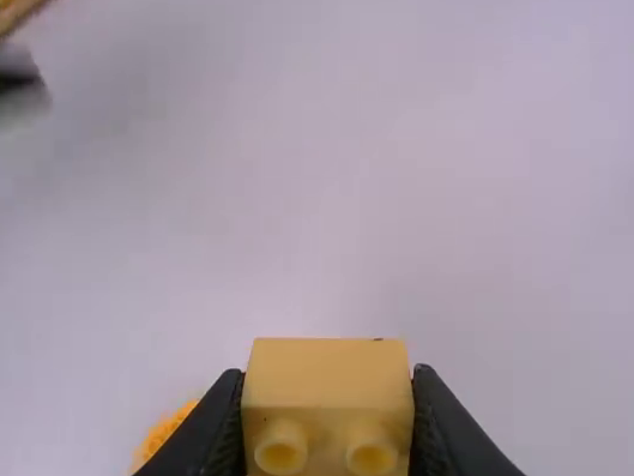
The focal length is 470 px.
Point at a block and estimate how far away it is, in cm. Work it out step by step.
Location: (327, 404)
Edges: (242, 421), (411, 421)
Apparent size = 411 − 242 = 169 px
Physical size ≈ 3.0 cm
Depth = focal length × physical size / apparent size = 470 × 3.0 / 169 = 8.3 cm
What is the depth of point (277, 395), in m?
0.08
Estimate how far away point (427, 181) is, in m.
0.28
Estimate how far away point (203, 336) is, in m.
0.28
